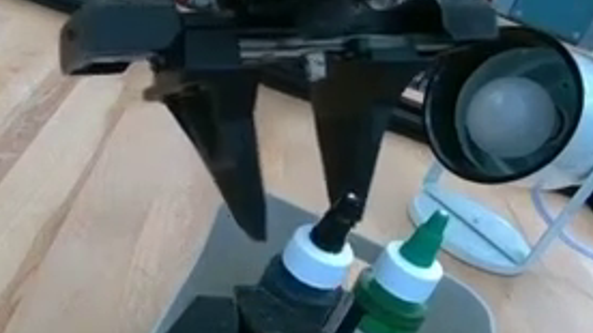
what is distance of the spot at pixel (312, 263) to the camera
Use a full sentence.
The z-distance from the camera to the spot at pixel (312, 263) is 0.303 meters.
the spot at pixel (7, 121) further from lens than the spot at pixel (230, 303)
Yes.
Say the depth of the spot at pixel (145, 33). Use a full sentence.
The distance from the camera to the spot at pixel (145, 33) comes out to 0.241 meters.
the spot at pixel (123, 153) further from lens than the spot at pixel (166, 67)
Yes.
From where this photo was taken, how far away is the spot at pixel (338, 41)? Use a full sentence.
The distance between the lens and the spot at pixel (338, 41) is 0.293 meters.
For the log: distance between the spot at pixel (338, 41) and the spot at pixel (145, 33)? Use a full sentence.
The vector from the spot at pixel (338, 41) to the spot at pixel (145, 33) has a length of 0.086 meters.
